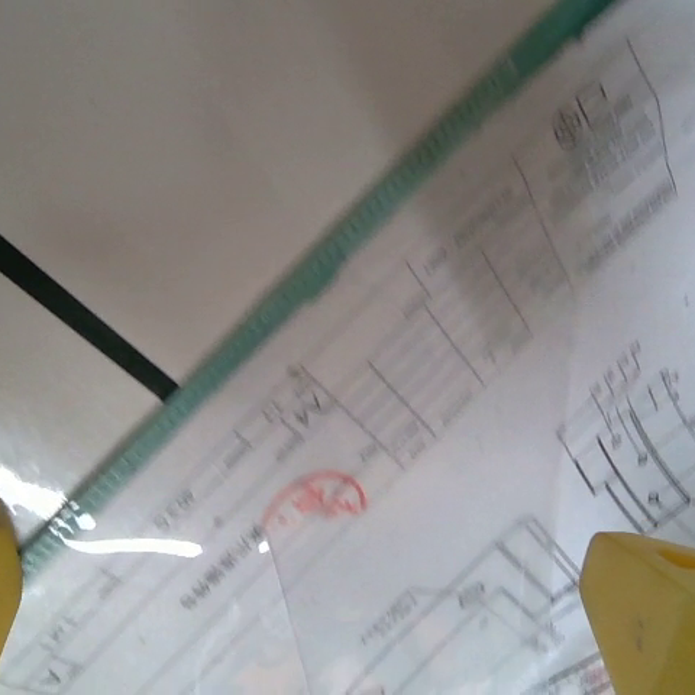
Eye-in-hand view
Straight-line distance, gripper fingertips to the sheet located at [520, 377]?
approx 6.7 centimeters
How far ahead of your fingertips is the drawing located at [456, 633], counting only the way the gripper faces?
Something like 4.1 centimeters.
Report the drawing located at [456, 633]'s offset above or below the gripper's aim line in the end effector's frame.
It's 7.2 centimeters down.
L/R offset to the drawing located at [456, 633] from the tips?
Looks like 4.6 centimeters to the right.
